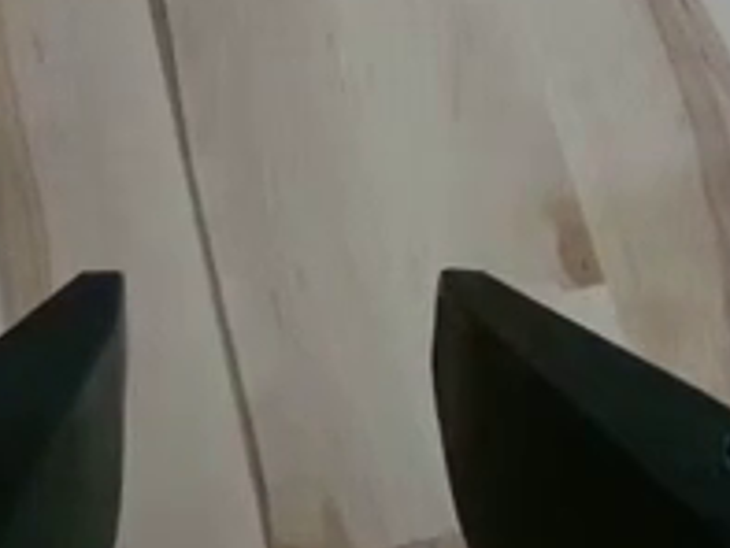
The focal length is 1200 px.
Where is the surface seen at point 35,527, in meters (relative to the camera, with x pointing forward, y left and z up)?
(0.067, 0.018, -0.014)

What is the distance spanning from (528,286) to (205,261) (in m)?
0.07

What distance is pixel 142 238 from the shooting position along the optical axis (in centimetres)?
25.5

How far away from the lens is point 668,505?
0.07 meters

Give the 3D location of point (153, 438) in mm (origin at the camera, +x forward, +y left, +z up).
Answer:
(246, 43, -33)

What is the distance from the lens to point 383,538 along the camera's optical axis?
0.832 ft

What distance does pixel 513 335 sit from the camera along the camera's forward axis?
9.4 cm

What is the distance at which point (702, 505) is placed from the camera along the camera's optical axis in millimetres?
70

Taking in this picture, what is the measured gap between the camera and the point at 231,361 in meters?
0.25

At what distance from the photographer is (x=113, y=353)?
91 mm

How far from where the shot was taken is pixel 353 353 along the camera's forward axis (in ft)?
0.86

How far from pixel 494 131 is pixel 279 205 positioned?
0.05 metres

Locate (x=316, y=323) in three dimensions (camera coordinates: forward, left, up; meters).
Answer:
(0.261, 0.011, -0.010)

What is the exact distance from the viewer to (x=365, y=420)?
0.849 feet

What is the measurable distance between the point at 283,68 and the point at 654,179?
90 mm
